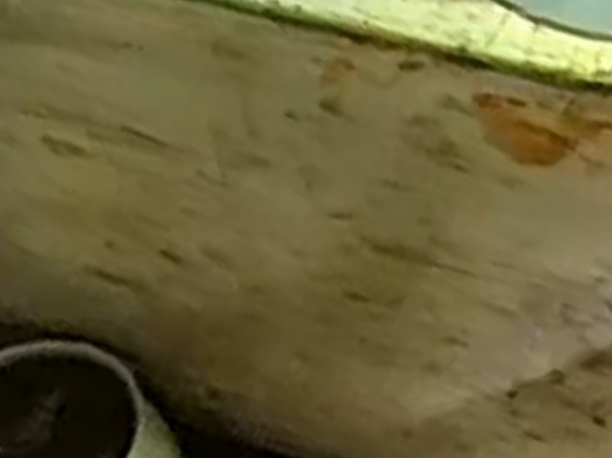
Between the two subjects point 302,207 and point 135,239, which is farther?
point 135,239

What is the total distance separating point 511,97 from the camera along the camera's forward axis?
16.43 inches

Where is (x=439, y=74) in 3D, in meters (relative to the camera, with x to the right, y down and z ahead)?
(0.044, -0.051, 0.424)

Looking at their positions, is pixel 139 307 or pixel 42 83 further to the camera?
pixel 139 307

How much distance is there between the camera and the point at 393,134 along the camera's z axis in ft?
1.497

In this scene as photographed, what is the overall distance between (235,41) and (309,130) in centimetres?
4.3

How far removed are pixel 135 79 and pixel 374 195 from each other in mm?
101

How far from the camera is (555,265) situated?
473 millimetres

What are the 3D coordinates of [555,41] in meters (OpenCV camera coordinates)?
(0.080, -0.061, 0.409)

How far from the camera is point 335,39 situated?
0.436 m

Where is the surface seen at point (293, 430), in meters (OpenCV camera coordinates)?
(-0.006, 0.107, 0.684)

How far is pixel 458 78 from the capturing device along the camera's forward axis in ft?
1.381

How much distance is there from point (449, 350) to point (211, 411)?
0.205 m

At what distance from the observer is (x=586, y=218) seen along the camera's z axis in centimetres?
44.7

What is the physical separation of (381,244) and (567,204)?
0.092 meters

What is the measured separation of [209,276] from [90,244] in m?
0.063

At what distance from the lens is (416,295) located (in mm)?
528

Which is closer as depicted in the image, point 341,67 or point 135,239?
point 341,67

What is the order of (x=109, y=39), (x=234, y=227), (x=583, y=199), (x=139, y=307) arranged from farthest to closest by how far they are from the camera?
(x=139, y=307), (x=234, y=227), (x=109, y=39), (x=583, y=199)

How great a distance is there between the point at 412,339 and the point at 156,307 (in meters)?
0.142

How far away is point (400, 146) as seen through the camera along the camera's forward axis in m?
0.459

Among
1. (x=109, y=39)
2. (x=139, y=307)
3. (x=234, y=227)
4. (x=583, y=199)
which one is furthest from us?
(x=139, y=307)

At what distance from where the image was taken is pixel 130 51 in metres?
0.490
